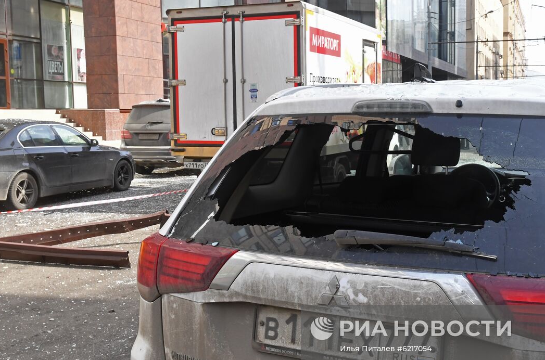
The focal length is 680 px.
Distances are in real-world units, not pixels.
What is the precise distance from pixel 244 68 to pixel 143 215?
12.7 ft

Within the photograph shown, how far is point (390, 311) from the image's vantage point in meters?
2.05

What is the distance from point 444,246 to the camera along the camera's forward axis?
2.09m

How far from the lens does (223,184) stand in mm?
2833

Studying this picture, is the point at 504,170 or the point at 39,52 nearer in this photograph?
the point at 504,170

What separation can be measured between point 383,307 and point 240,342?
1.83ft

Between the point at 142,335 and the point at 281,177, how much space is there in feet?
3.45

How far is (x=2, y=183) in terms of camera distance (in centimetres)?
1126

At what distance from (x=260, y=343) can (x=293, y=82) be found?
1003cm

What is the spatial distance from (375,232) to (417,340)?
0.38 meters

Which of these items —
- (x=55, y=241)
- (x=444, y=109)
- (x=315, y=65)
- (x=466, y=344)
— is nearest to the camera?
(x=466, y=344)

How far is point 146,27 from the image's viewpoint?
85.6 feet

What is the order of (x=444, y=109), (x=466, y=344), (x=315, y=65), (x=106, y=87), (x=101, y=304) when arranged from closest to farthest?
(x=466, y=344) → (x=444, y=109) → (x=101, y=304) → (x=315, y=65) → (x=106, y=87)

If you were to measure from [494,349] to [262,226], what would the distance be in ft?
3.16

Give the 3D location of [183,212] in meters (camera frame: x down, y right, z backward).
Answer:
(0.13, -0.35, -2.71)

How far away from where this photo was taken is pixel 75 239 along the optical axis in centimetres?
871

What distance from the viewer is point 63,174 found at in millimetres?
12560

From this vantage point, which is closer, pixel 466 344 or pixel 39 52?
pixel 466 344

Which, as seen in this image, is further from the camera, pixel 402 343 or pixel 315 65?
pixel 315 65

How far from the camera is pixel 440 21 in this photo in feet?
222

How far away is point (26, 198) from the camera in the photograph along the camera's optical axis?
38.9 ft

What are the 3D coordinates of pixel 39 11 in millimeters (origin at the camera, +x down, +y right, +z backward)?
(-6683, -9193, -27343)

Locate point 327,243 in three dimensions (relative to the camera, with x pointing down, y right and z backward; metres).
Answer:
(0.21, 0.19, -2.29)
